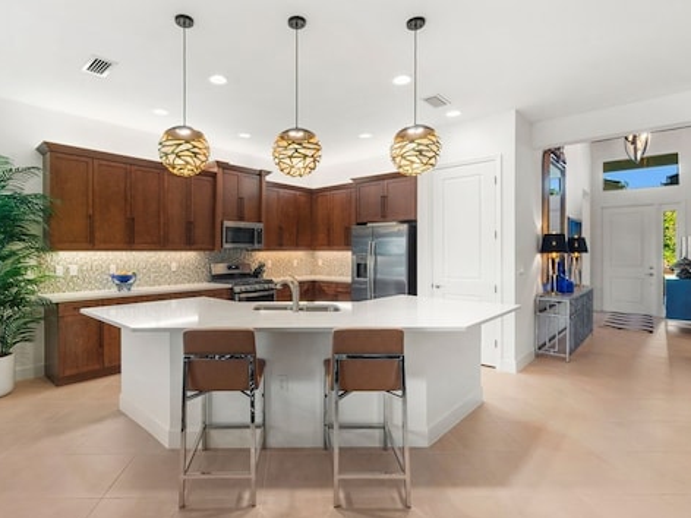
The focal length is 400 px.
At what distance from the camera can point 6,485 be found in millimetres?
2122

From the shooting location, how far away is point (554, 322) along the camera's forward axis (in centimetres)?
599

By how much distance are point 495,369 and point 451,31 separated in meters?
3.56

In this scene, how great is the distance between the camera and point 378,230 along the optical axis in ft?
18.7

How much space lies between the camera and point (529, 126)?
5.07 m

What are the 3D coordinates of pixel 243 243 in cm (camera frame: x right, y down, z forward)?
(-148, -22, 563)

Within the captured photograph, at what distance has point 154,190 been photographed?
4.64 metres

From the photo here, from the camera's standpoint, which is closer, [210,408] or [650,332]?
[210,408]

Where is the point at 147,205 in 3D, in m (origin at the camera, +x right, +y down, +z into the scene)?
(-2.41, -0.65, 4.59)

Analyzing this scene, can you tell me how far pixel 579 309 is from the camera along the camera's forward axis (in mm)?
5974

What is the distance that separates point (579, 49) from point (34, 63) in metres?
4.33

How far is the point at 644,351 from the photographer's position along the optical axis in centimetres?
584

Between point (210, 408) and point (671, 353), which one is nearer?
point (210, 408)

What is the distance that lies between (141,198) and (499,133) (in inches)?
166

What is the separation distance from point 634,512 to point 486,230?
121 inches

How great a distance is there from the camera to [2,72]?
10.3ft

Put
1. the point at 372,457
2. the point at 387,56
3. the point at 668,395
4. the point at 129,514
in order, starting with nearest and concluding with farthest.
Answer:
the point at 129,514
the point at 372,457
the point at 387,56
the point at 668,395

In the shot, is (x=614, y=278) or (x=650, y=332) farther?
(x=614, y=278)

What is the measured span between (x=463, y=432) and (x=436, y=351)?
67cm

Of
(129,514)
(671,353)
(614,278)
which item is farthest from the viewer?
(614,278)

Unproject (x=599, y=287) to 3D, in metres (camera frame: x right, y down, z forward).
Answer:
(5.42, 0.61, 9.48)

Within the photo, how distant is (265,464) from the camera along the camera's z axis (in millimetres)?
2524

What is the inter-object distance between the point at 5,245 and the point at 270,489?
10.7ft
